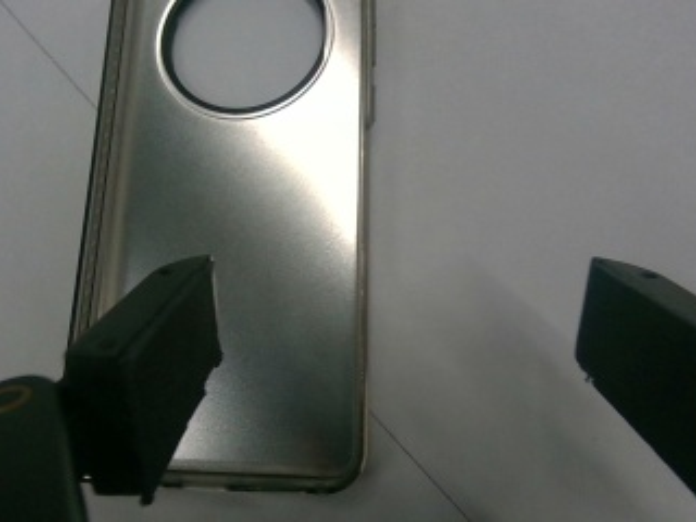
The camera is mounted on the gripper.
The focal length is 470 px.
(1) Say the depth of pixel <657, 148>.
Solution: about 13.1 centimeters
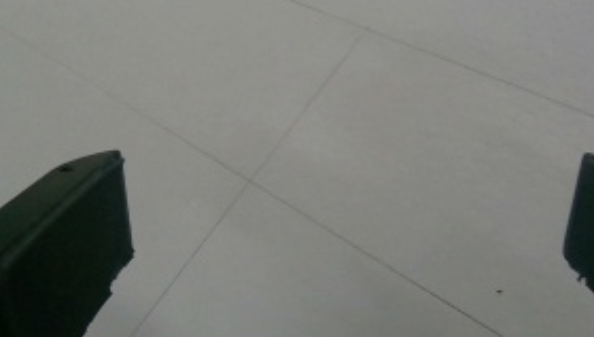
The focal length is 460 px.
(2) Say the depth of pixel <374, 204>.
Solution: about 18.3 centimeters
